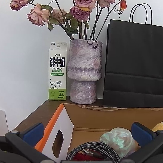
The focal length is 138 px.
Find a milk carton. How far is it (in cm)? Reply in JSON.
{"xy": [57, 71], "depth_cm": 52.0}
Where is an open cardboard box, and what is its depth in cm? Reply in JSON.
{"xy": [68, 113], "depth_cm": 32.7}
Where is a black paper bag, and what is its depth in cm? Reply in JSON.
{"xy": [138, 65], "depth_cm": 46.4}
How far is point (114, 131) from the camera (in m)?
0.231
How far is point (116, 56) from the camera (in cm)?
46.8
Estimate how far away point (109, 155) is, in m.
0.201
